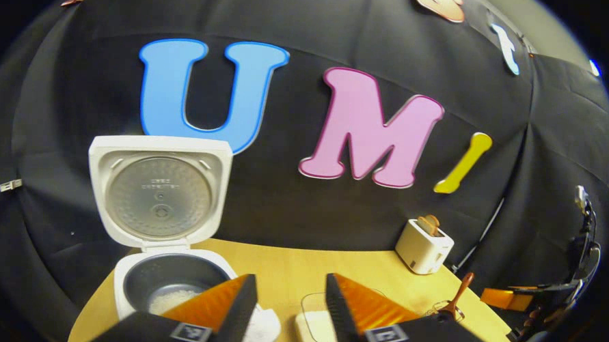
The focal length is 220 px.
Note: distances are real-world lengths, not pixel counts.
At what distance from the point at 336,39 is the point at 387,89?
0.178 meters

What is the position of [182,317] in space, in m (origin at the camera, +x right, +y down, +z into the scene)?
(-0.058, 0.079, 0.070)

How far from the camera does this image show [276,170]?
52.5 cm

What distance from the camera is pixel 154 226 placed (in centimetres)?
33.4

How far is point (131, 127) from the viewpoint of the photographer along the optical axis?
15.86 inches

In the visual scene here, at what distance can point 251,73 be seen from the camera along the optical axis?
41.2cm

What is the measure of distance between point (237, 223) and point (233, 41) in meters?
0.537

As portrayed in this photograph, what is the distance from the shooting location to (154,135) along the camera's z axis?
424 millimetres

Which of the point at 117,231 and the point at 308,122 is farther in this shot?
the point at 308,122

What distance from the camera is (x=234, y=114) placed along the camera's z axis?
44.5cm

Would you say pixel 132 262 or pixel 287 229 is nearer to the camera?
pixel 132 262

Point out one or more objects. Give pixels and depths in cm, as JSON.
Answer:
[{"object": "rice cooker", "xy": [164, 269], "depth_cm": 34.2}]

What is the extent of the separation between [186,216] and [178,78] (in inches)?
13.15

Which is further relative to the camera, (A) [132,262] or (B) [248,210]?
(B) [248,210]

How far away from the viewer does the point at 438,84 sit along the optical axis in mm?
473

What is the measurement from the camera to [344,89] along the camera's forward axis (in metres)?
0.451

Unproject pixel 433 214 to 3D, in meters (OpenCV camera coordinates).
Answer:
(0.475, 0.174, 0.689)

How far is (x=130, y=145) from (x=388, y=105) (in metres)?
0.530
